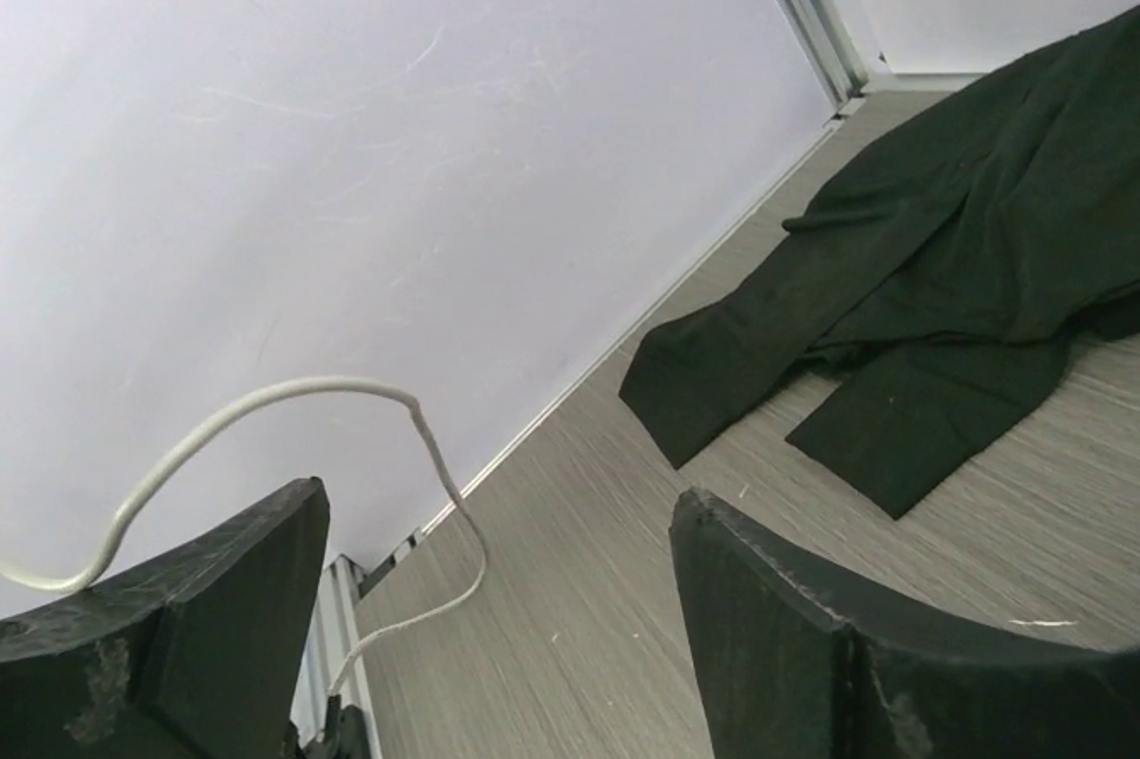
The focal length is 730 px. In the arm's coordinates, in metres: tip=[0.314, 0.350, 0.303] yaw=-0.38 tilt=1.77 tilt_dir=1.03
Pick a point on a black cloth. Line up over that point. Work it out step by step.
Black cloth: pixel (1024, 223)
Spot straight below the gripper: below the picture
Error right in the picture ≈ 0.198 m
Error up in the picture ≈ 0.267 m
Picture right, in the arm's axes = (cos(yaw), sin(yaw)) = (cos(-0.38), sin(-0.38)) = (0.929, -0.371)
Picture up, in the arm's axes = (-sin(yaw), cos(yaw)) = (0.371, 0.929)
Move = error right * picture right + error up * picture up = 0.198 * (0.929, -0.371) + 0.267 * (0.371, 0.929) = (0.283, 0.175) m
New position = tip + move = (0.314, 0.350) + (0.283, 0.175) = (0.597, 0.525) m
Length of the move = sqrt(0.283^2 + 0.175^2) = 0.333 m
Lined up already (within 0.02 m)? 0.333 >= 0.02, so no
